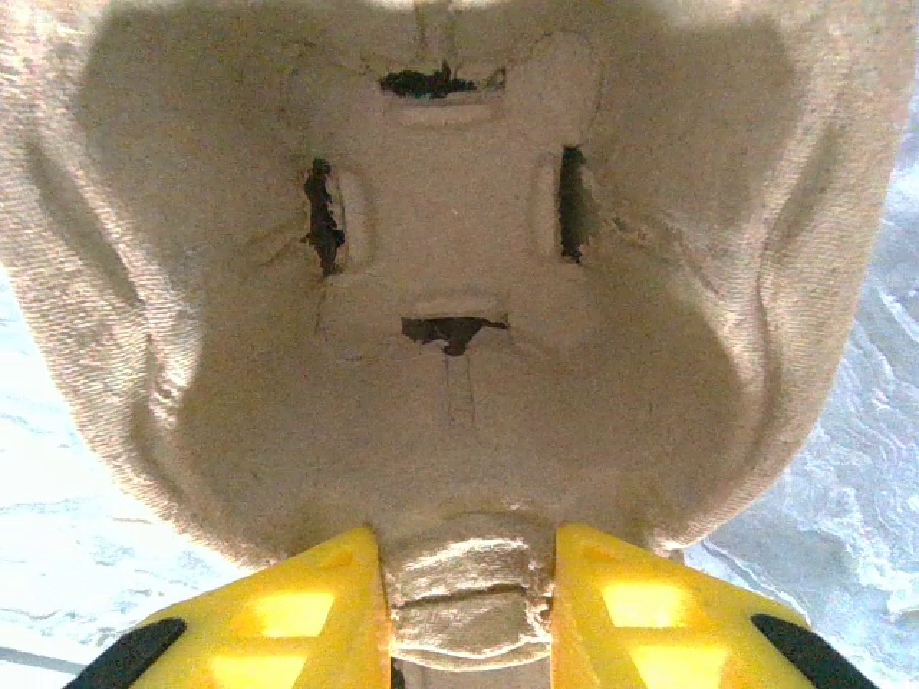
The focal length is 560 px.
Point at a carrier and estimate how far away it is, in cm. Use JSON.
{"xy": [460, 287], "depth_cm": 11.0}
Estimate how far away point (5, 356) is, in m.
0.17
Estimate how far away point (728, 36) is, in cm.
6.8
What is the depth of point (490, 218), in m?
0.11
